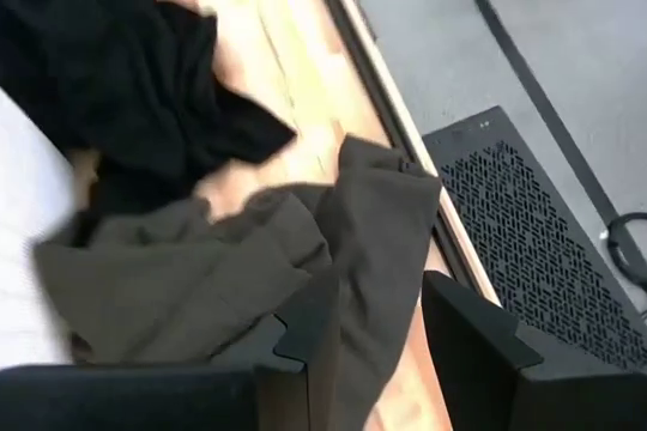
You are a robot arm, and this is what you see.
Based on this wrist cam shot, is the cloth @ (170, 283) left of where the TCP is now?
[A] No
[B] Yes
B
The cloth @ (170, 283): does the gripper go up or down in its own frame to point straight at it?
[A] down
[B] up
A
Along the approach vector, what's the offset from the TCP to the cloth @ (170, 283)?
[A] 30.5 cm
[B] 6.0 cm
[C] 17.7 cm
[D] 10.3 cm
C
